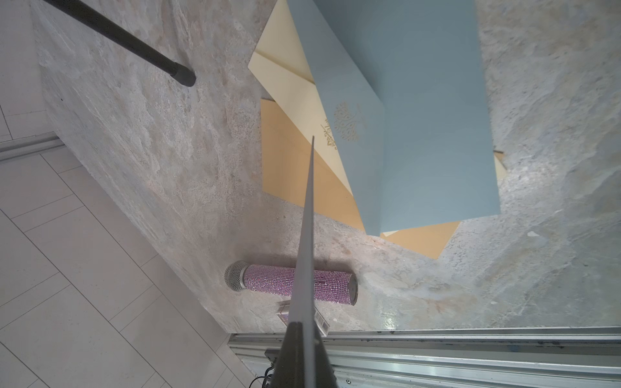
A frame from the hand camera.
the long grey paper envelope at [410, 43] in-plane end effector correction: 8 cm right; 12 cm up
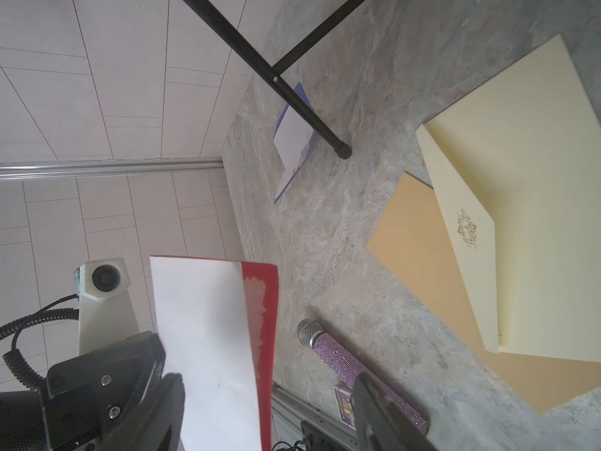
the cream envelope at [537, 204] in-plane end effector correction: 22 cm right; 2 cm up
